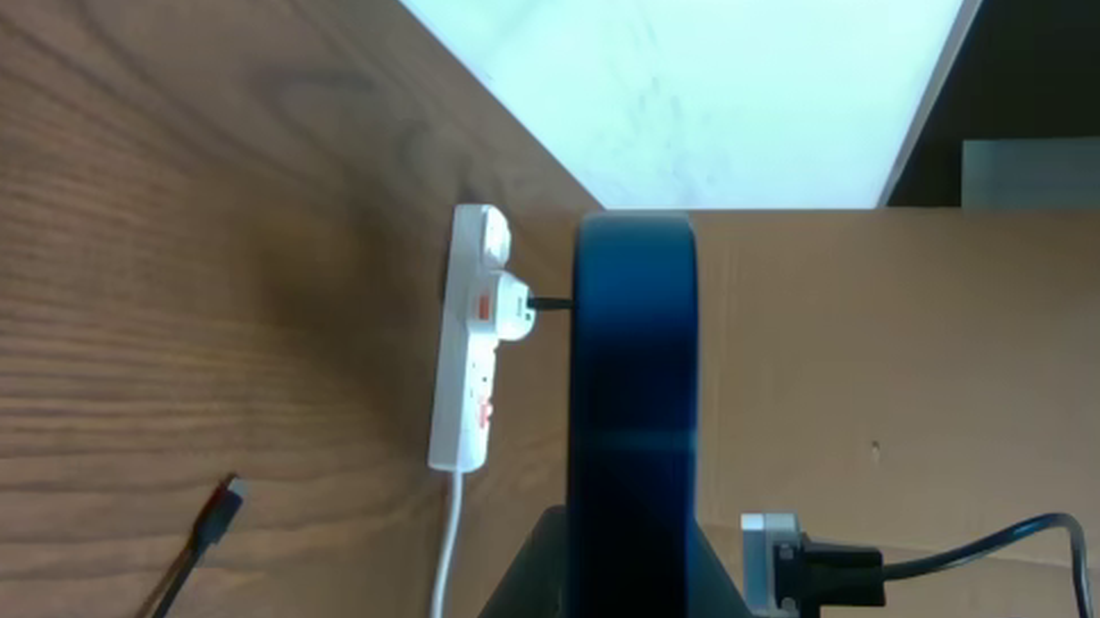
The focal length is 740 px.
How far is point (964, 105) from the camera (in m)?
0.815
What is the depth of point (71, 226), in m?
0.270
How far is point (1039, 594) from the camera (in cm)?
79.4
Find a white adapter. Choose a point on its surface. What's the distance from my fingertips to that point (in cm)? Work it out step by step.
Where the fingertips would meet: at (595, 548), depth: about 9.5 cm
White adapter: at (489, 316), depth: about 54.8 cm
Forward = object depth - fingertip depth = 54.8 - 9.5 = 45.3 cm
Right of the fingertips: about -8.3 cm
Down from the fingertips: about -1.2 cm
Total distance = sqrt(forward^2 + right^2 + down^2) = sqrt(45.3^2 + (-8.3)^2 + (-1.2)^2) = 46.1 cm
